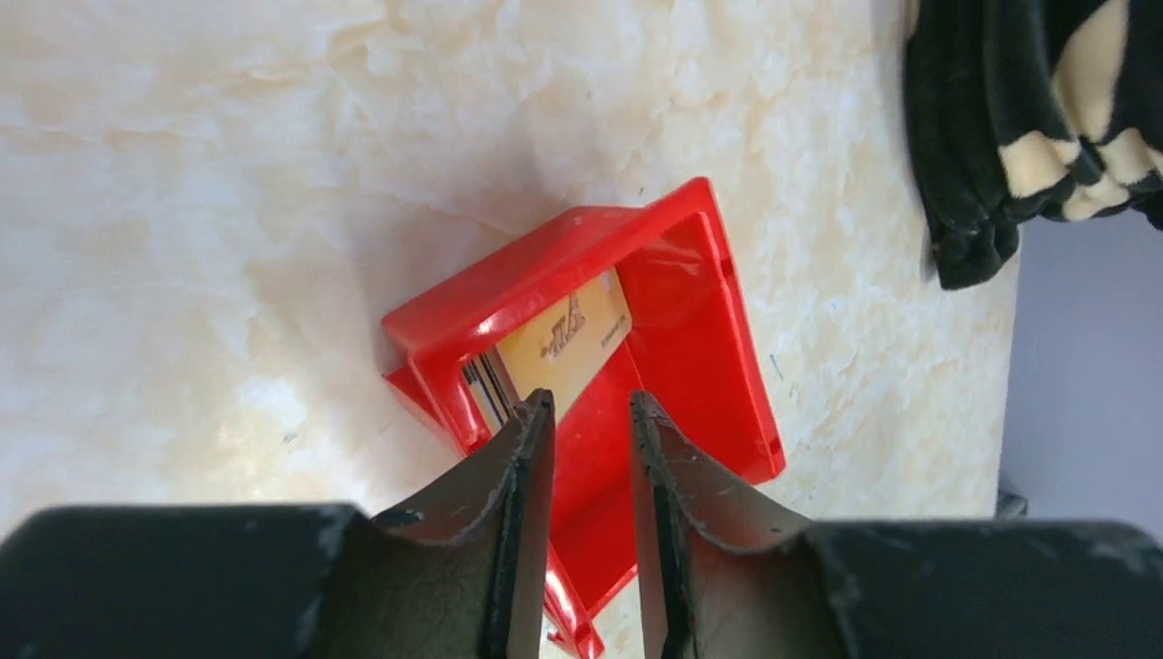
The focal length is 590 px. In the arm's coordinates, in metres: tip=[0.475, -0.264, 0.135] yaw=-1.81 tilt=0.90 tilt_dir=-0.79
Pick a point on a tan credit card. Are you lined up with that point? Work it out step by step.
Tan credit card: at (550, 356)
Spot straight below the gripper: (500, 369)
Gap right in the picture ~ 0.028 m
Gap up in the picture ~ 0.000 m
Picture right, in the arm's axes = (cos(yaw), sin(yaw)) = (cos(-1.81), sin(-1.81)) = (-0.237, -0.972)
Picture up, in the arm's axes = (-sin(yaw), cos(yaw)) = (0.972, -0.237)
Move = gap right * picture right + gap up * picture up = 0.028 * (-0.237, -0.972) + 0.000 * (0.972, -0.237) = (-0.007, -0.027) m
Goal = tip + move = (0.475, -0.264) + (-0.007, -0.027) = (0.468, -0.291) m
Distance to move = sqrt((-0.007)**2 + (-0.027)**2) = 0.028 m
Lined up (within 0.02 m)? 0.028 >= 0.02, so no
